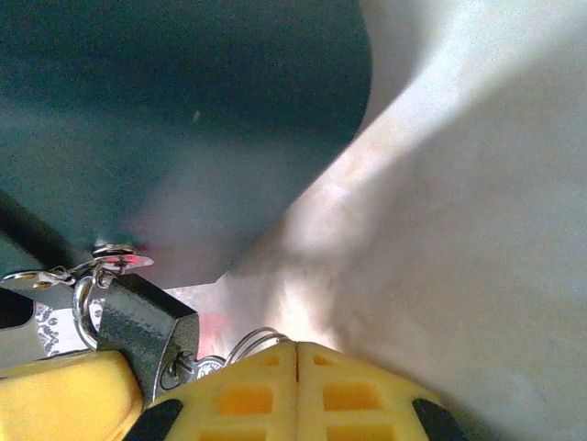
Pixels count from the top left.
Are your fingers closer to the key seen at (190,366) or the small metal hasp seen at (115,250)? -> The key, it's closer.
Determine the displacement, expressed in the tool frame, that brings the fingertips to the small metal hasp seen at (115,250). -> You'd move 0.050 meters to the left, 0.022 meters up and 0.018 meters forward.
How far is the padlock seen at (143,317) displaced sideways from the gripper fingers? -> Close to 0.039 meters to the left.
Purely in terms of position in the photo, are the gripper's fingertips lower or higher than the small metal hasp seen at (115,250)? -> In the photo, the gripper's fingertips appear lower than the small metal hasp seen at (115,250).
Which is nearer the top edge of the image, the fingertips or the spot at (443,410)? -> The fingertips are nearer the top of the image than the spot at (443,410).
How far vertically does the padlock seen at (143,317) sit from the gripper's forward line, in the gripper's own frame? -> About 0.010 meters up.
